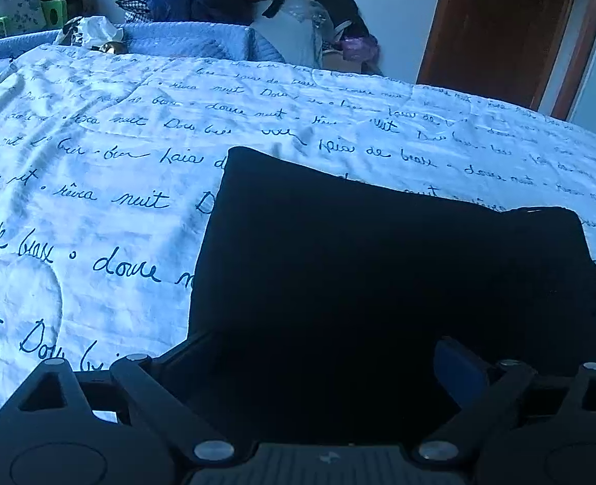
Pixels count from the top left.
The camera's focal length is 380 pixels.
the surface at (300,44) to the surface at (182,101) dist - 1507 millimeters
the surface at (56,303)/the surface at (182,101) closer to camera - the surface at (56,303)
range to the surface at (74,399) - 70 millimeters
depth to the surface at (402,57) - 2172 millimeters
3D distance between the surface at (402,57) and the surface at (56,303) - 2455 millimeters
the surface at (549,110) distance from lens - 1966 millimeters
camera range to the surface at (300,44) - 1700 millimeters
